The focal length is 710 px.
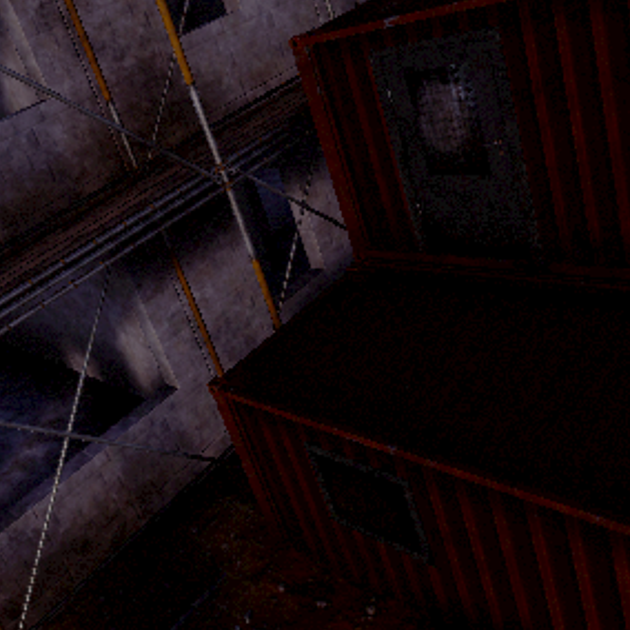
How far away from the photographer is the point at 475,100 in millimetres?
6463

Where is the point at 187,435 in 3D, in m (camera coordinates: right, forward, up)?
(-1.75, 9.43, -1.59)

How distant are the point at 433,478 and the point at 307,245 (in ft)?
19.8

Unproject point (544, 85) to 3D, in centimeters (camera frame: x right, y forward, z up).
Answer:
(178, 604, 187)

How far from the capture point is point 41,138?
23.9ft

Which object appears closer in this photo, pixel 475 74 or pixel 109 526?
pixel 475 74

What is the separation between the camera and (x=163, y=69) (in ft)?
27.4

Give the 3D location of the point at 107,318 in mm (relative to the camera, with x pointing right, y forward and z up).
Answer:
(-3204, 10505, -39)

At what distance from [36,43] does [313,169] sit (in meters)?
4.62

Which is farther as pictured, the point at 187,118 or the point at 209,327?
the point at 209,327

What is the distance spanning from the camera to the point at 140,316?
8807 millimetres

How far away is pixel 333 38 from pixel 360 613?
546 cm

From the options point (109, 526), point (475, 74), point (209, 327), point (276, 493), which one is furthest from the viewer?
point (209, 327)

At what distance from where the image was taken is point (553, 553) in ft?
17.0

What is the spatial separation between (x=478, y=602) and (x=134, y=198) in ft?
15.6

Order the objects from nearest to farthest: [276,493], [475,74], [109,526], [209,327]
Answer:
[475,74] < [276,493] < [109,526] < [209,327]

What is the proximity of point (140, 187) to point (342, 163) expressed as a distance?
2.21 metres

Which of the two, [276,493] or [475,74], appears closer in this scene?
[475,74]

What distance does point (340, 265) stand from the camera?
37.1 ft

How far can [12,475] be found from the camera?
1033 cm

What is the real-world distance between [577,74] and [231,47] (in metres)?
4.79

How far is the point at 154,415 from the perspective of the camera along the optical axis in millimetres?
8967

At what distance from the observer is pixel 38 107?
721 cm
